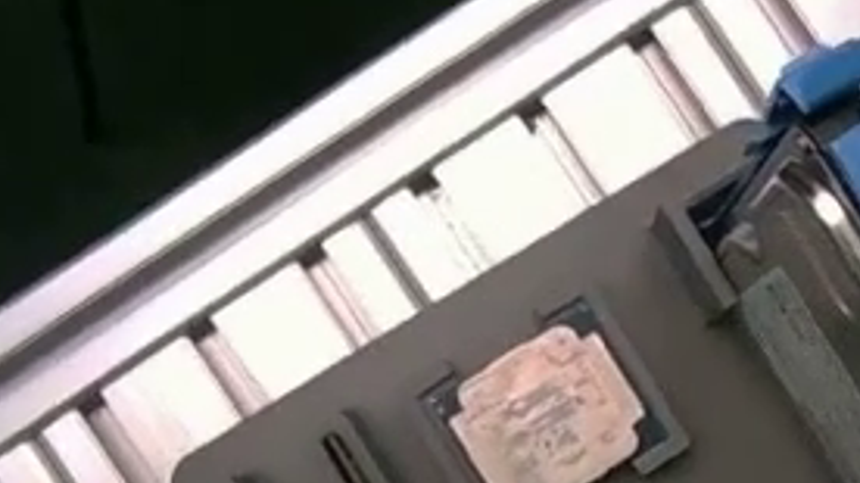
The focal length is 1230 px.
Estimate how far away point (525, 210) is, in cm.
37.0
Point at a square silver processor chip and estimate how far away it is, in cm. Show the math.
Location: (546, 422)
Endpoints: (471, 465), (621, 375)
Size in pixels = sqrt((621 - 471)^2 + (465 - 375)^2) = 175 px
Real size ≈ 4.9 cm
Depth = focal length * real size / size in pixels = 1230 * 4.9 / 175 = 34.4 cm
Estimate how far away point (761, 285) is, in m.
0.296
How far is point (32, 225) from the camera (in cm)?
119.7
